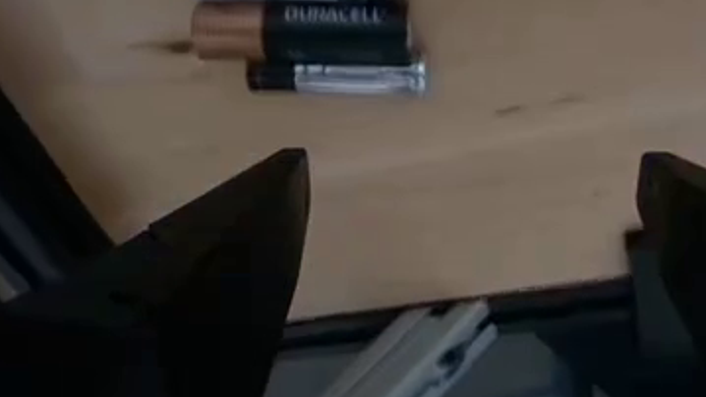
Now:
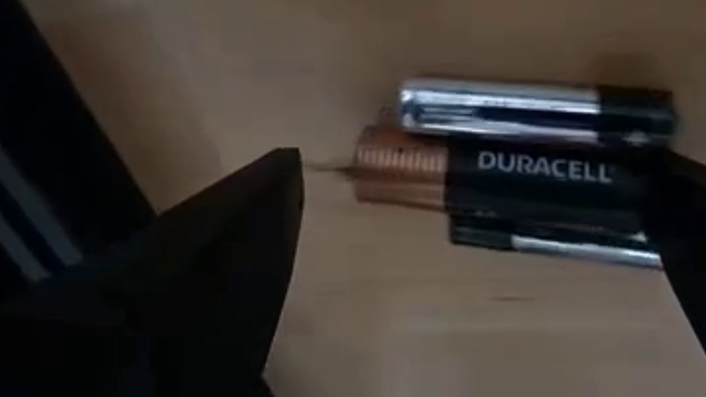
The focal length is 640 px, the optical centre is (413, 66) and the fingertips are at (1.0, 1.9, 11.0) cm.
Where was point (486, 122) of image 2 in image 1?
out of view
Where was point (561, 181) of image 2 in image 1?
[347, 25]
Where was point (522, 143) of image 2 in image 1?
[299, 1]
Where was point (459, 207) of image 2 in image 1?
[278, 50]
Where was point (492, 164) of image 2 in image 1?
[295, 15]
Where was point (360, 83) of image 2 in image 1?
out of view
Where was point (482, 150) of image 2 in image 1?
[288, 5]
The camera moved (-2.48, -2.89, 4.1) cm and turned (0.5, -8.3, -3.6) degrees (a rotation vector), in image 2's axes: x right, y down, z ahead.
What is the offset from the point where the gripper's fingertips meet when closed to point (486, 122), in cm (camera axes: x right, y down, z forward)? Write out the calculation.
Same point in image 1: out of view, so can't triangulate
Estimated depth ≈ 11.2 cm
Right of the camera = (x − centre x) × depth ÷ focal length = (486 − 413) × 11.2 ÷ 640 = 1.3 cm
Down from the camera = (y − centre y) × depth ÷ focal length = (122 − 66) × 11.2 ÷ 640 = 1.0 cm
Offset = (right, down, depth) − fingertips = (1.3, 1.0, 11.2) − (1.0, 1.9, 11.0) = (0.3, -0.9, 0.2) cm
Between the fingers? maybe
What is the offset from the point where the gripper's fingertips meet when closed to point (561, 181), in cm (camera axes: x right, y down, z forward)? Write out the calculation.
Same point in image 1: (347, 25)
Lens distortion: small
Without the rotation = (347, 25) rotated by (-0.5, 8.3, 3.6) degrees = (442, 30)
Parallax in y = 30 − 181 = -151 px
Pixels from centre = 30 − 66 = -36 px
Depth = (focal length × move down − pixels from centre × move ahead) ÷ parallax = (640 × (-2.89) − (-36) × 4.1) ÷ (-151) = (-1849.6 − (-147.6)) ÷ (-151) = -1702 ÷ (-151) = 11.3 cm
Right of the camera = (x − centre x) × depth ÷ focal length = (561 − 413) × 11.3 ÷ 640 = 2.6 cm
Down from the camera = (y − centre y) × depth ÷ focal length = (181 − 66) × 11.3 ÷ 640 = 2.0 cm
Offset = (right, down, depth) − fingertips = (2.6, 2.0, 11.3) − (1.0, 1.9, 11.0) = (1.6, 0.1, 0.3) cm
Between the fingers? yes
